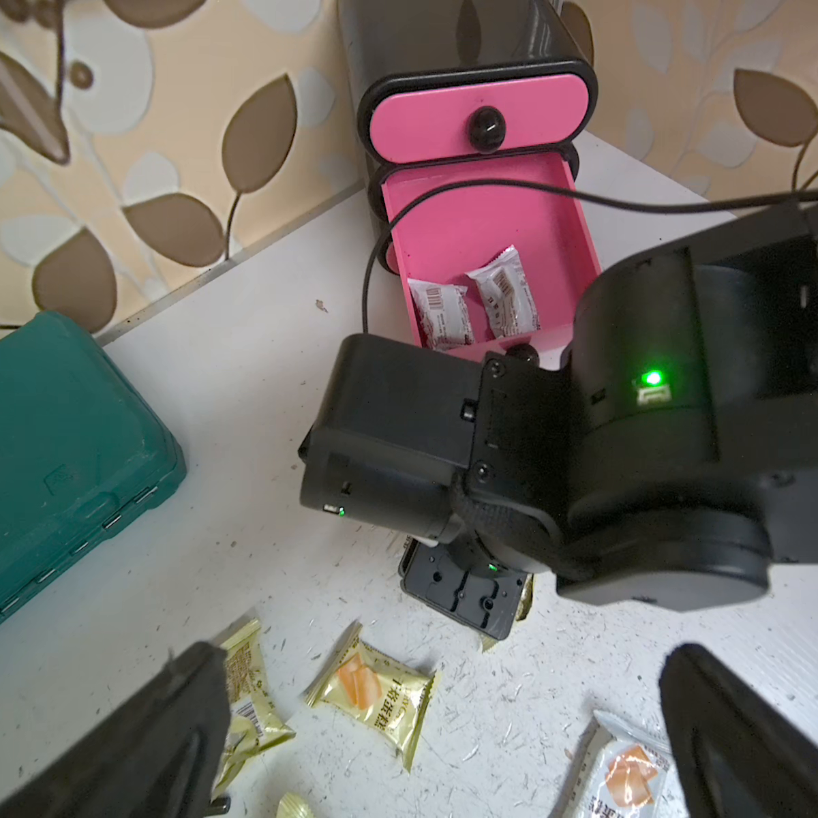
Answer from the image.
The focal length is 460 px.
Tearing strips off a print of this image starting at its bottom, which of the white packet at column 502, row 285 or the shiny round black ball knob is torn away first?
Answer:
the white packet
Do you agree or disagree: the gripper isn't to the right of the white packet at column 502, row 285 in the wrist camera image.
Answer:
agree
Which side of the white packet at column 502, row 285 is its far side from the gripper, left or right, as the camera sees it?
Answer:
right
